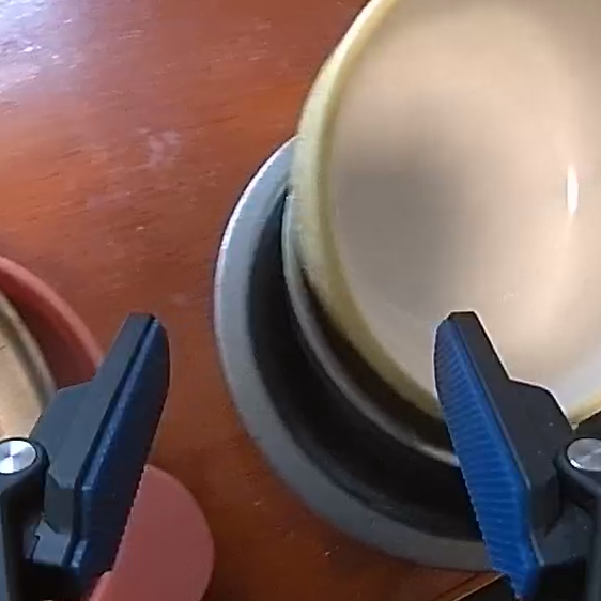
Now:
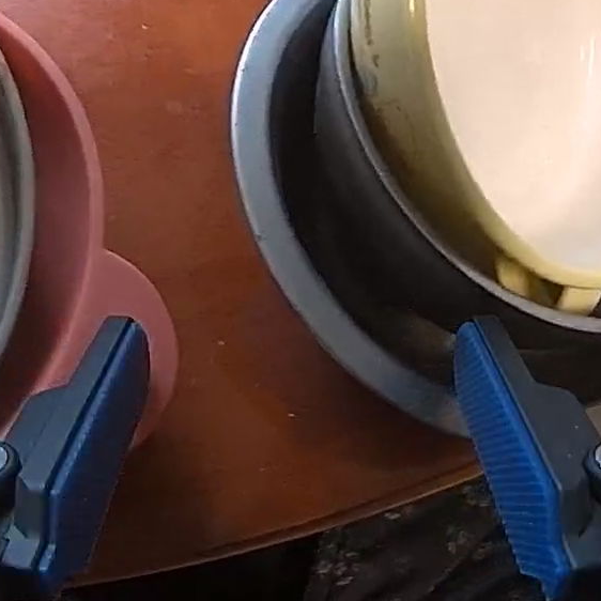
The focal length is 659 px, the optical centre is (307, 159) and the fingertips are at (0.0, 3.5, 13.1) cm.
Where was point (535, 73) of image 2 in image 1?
[489, 211]
